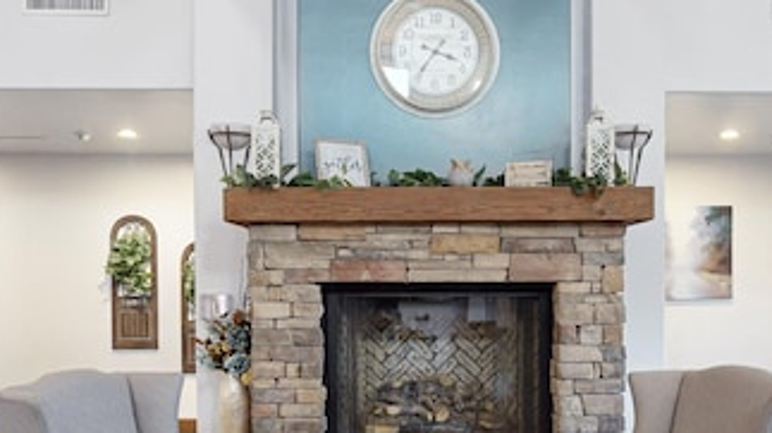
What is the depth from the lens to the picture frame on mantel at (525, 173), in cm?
384.8
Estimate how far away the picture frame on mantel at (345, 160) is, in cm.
392.8
